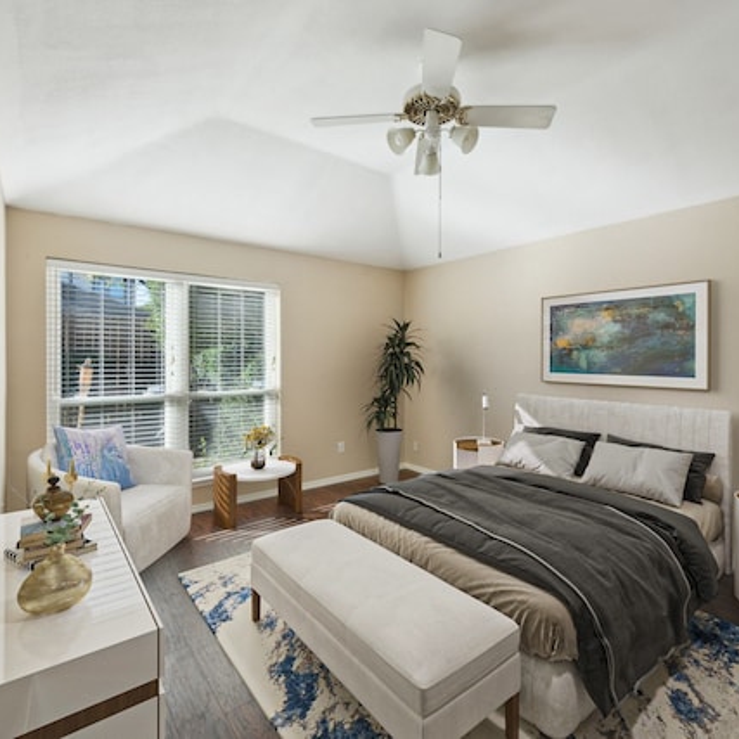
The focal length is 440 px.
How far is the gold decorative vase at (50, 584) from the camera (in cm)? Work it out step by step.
Endpoints: (79, 557), (27, 614)
Real size ≈ 25.8 cm
Size in pixels = √((79 − 27)² + (614 − 557)²) = 77 px
Depth = focal length × real size ÷ size in pixels = 440 × 25.8 ÷ 77 = 147.4 cm
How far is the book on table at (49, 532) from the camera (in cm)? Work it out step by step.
Endpoints: (20, 527), (90, 522)
Real size ≈ 28.9 cm
Size in pixels = √((90 − 20)² + (527 − 522)²) = 70 px
Depth = focal length × real size ÷ size in pixels = 440 × 28.9 ÷ 70 = 181.7 cm
